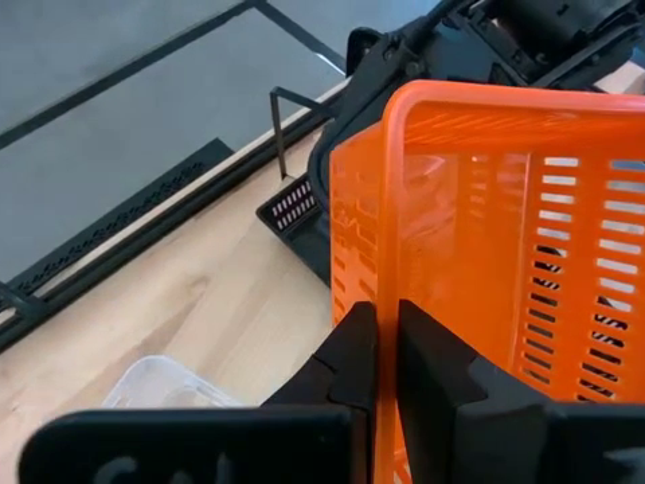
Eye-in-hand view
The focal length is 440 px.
i need the depth for the point at x=634, y=375
In m, please. Format: JSON
=> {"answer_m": 0.147}
Which one's nearer, the point at x=421, y=215 or the point at x=217, y=281? Format: JSON
=> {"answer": "point at x=421, y=215"}
Camera distance of the point at x=131, y=230 (m)? Format: JSON
=> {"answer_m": 0.553}
How far back from the lens is the point at x=69, y=27 (m)? Format: JSON
=> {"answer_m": 2.091}
Which has the larger distance to the camera, the point at x=448, y=210 or the point at x=61, y=401? Format: JSON
=> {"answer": "point at x=61, y=401"}
Find the distance between the point at x=131, y=230 and the point at x=448, y=210. In m, please. Format: JSON
=> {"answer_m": 0.470}
Roughly how far is the point at x=421, y=215 from the point at x=217, y=281 in the actual scene (m)? Format: JSON
=> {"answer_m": 0.386}
